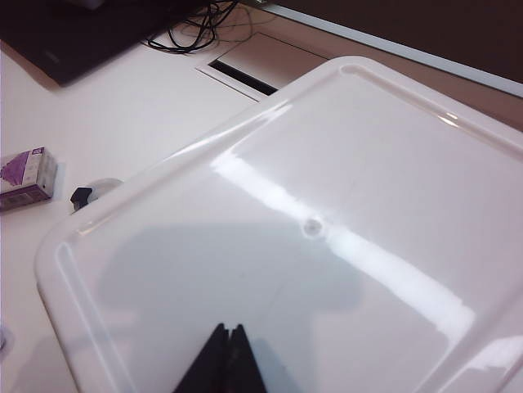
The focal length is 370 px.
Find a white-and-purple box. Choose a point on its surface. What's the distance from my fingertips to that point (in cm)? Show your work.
Where the fingertips would meet: at (231, 340), depth ≈ 9.6 cm
White-and-purple box: at (28, 172), depth ≈ 36.3 cm
Forward = object depth - fingertip depth = 36.3 - 9.6 = 26.7 cm
Right of the fingertips ≈ -22.2 cm
Down from the fingertips ≈ -5.9 cm
Total distance = √(forward² + right² + down²) = √(26.7² + (-22.2)² + (-5.9)²) = 35.2 cm
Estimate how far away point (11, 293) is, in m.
0.31
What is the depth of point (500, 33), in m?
0.34
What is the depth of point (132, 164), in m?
0.39
